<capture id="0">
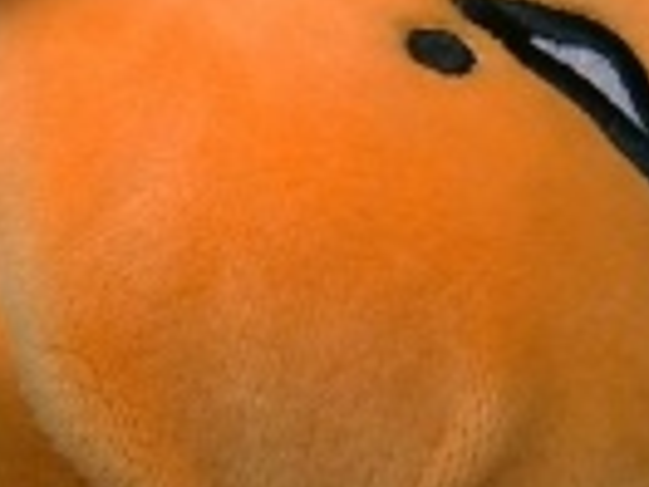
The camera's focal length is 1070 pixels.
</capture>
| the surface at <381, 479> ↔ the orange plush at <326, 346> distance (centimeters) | 0.9 |
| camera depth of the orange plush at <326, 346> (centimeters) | 7.1 |
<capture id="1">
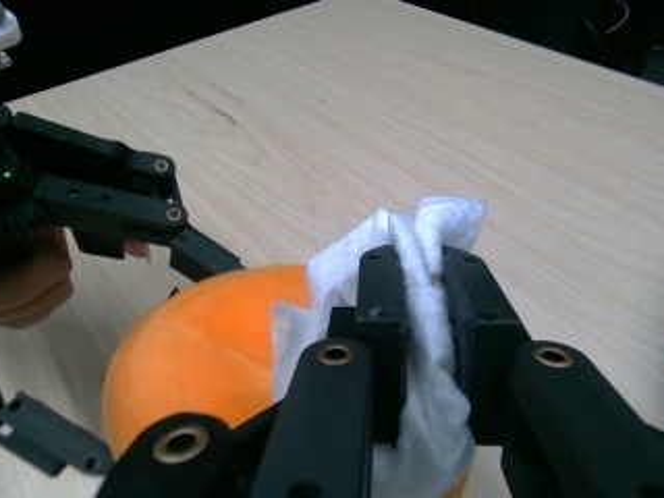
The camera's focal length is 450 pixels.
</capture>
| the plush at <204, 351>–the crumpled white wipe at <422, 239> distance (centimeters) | 6.1 |
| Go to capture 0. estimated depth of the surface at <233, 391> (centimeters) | 7.0 |
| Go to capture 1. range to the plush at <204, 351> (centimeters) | 11.5 |
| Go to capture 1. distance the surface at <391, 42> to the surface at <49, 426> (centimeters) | 50.8 |
